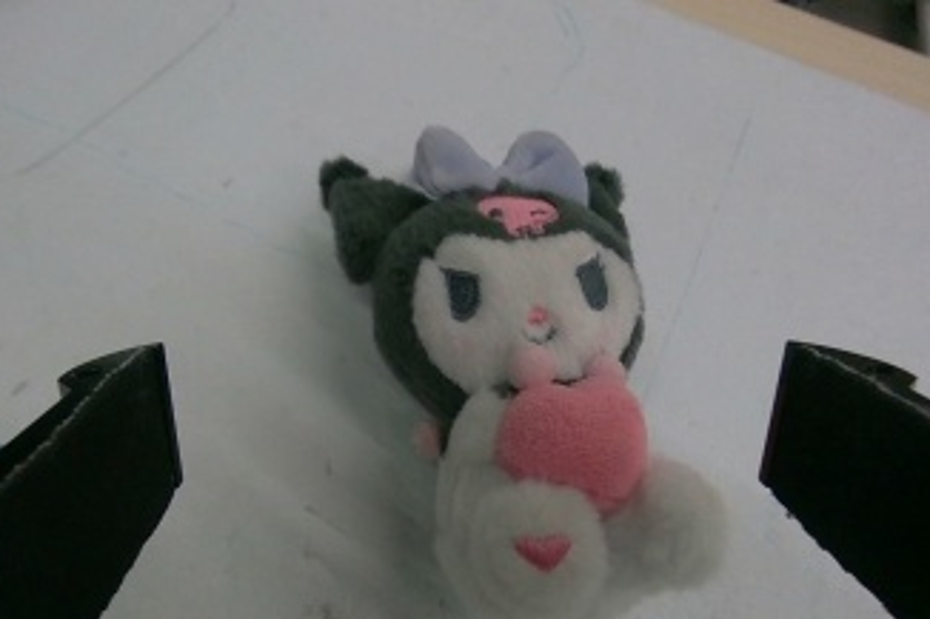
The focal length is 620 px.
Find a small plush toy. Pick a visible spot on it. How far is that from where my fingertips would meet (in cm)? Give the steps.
Where the fingertips would meet: at (450, 377), depth: about 11.2 cm
Small plush toy: at (580, 520), depth: about 10.5 cm
Forward = object depth - fingertip depth = 10.5 - 11.2 = -0.7 cm
Right of the fingertips: about 2.1 cm
Down from the fingertips: about 2.4 cm
Distance = sqrt(forward^2 + right^2 + down^2) = sqrt((-0.7)^2 + 2.1^2 + 2.4^2) = 3.3 cm
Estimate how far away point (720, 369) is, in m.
0.18
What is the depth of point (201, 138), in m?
0.21
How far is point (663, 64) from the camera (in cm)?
25.3
